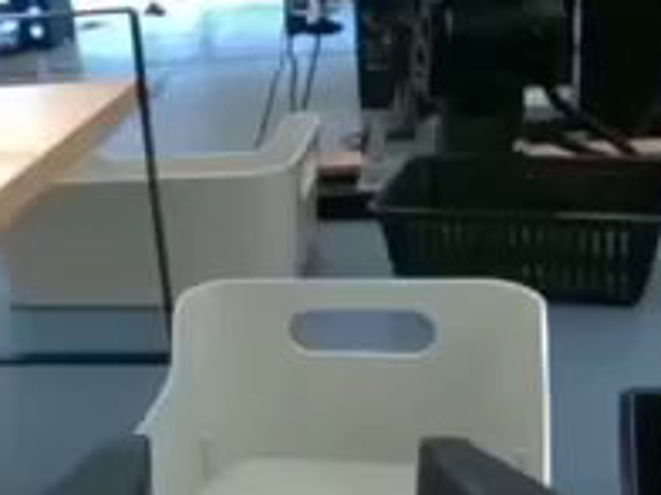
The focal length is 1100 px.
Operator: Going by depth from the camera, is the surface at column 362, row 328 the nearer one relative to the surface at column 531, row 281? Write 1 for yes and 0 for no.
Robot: 1
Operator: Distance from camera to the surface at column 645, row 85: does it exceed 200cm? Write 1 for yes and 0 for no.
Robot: 0
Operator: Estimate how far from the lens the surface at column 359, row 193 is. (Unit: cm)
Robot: 76.4
